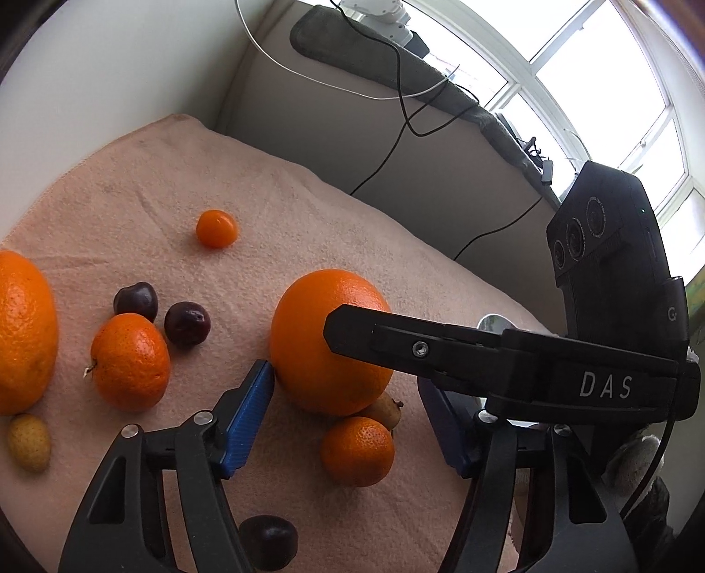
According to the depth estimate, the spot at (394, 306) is 226 millimetres from the camera.
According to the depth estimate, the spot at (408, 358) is 79 millimetres from the camera.
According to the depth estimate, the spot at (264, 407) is 98 millimetres from the camera.
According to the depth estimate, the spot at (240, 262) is 167 millimetres from the camera.
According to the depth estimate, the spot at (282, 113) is 336 millimetres from the camera.
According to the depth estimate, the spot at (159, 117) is 189 millimetres from the camera.
